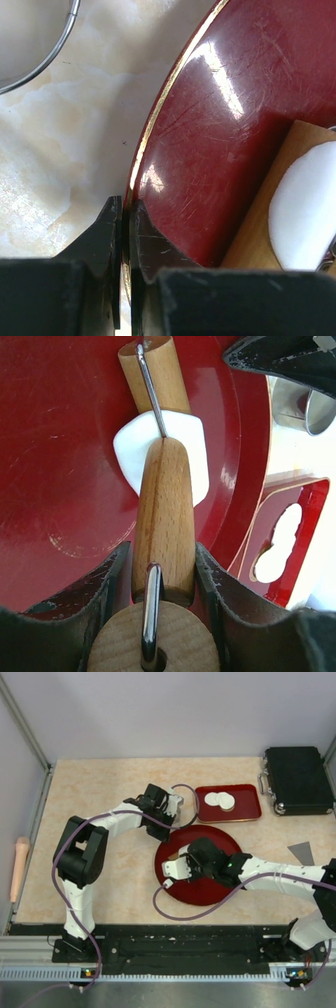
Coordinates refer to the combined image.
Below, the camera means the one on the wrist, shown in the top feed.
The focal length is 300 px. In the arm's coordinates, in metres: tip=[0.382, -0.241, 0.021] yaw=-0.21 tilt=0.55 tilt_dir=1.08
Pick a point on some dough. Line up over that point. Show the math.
Dough: pixel (313, 203)
Where the gripper would land: (124, 205)
Offset right in the image ≈ 0.079 m
Offset up in the image ≈ 0.010 m
Image right, in the arm's axes = (cos(yaw), sin(yaw)) = (cos(-0.21), sin(-0.21)) = (0.978, -0.208)
Image up, in the arm's axes = (-sin(yaw), cos(yaw)) = (0.208, 0.978)
Move = offset right × image right + offset up × image up = 0.079 × (0.978, -0.208) + 0.010 × (0.208, 0.978) = (0.079, -0.007) m
Goal = tip + move = (0.382, -0.241) + (0.079, -0.007) = (0.461, -0.248) m
Length of the move = √(0.079² + (-0.007)²) = 0.079 m
Lined up before moving (within 0.02 m)? 0.079 ≥ 0.02, so no
